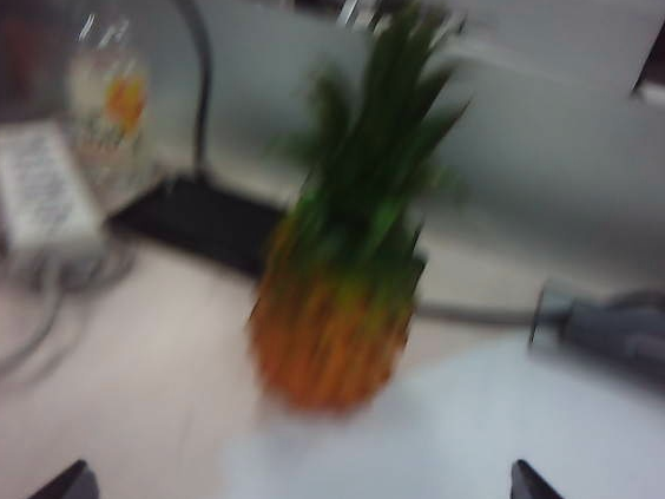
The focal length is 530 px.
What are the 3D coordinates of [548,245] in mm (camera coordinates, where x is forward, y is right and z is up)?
(477, 195, 3)

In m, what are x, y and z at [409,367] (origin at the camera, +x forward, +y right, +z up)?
(0.371, 0.054, -0.082)

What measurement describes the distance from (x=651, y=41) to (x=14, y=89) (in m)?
0.659

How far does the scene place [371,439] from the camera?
0.320 meters

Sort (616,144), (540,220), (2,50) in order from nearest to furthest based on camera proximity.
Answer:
(616,144), (540,220), (2,50)

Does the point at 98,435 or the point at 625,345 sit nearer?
the point at 98,435

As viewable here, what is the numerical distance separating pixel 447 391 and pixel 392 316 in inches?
4.23

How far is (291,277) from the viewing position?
27.8cm

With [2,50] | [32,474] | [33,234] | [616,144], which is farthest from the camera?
[2,50]

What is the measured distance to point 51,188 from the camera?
1.373ft

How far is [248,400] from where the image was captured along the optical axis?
1.095 feet

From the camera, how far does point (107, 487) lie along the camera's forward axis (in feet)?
0.301

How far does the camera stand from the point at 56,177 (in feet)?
1.422

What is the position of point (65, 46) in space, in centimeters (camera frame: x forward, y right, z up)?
(57.5, -27.7, 21.1)

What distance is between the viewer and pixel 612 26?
0.488 meters

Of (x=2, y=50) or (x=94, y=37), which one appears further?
(x=2, y=50)

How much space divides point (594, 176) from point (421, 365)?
21.5 centimetres

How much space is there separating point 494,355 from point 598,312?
8.5 centimetres

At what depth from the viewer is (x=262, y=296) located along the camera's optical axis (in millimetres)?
302

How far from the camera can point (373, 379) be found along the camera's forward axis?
11.81 inches

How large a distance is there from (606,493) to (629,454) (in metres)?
0.038

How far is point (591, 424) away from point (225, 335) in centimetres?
25.3
